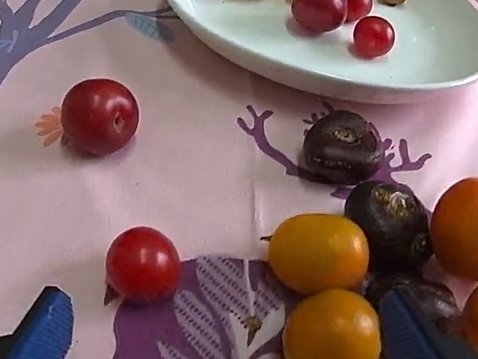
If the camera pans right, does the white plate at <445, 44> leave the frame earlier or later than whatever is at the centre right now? later
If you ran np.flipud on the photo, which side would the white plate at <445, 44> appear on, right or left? right
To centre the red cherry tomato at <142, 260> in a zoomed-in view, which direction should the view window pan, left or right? left
